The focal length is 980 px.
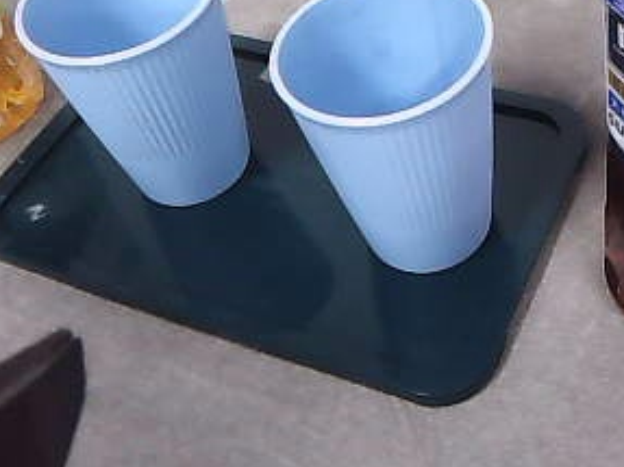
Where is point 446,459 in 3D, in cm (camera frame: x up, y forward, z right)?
(-8.2, 36.7, 5.0)

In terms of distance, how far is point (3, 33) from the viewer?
1.624 feet

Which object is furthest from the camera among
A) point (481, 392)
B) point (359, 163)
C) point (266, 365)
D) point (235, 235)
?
point (235, 235)

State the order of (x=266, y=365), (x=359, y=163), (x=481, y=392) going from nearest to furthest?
1. (x=359, y=163)
2. (x=481, y=392)
3. (x=266, y=365)

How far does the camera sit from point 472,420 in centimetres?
37.3

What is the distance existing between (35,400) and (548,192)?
13.19 inches

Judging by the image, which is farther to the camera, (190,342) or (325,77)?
(190,342)

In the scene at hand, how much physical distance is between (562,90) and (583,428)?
0.564 feet

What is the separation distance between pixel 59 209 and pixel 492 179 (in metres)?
0.210

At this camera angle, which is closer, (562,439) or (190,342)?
(562,439)

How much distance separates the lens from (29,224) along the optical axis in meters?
0.480

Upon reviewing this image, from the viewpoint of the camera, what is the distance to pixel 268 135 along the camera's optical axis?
0.480 meters

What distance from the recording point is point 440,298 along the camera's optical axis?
15.83 inches

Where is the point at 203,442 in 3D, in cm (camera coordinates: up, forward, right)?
(-7.9, 39.6, -4.1)

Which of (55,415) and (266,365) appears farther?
(266,365)

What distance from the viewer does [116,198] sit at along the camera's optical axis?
0.479 m

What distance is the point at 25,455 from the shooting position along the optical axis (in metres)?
0.114

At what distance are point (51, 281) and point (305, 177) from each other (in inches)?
4.81

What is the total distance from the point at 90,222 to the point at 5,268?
1.66 inches

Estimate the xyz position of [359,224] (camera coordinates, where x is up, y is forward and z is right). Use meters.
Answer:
(0.003, 0.402, 0.019)

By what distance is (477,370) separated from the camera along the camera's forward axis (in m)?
0.380

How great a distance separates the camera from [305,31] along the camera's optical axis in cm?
36.9

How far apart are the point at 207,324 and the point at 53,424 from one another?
0.984 ft
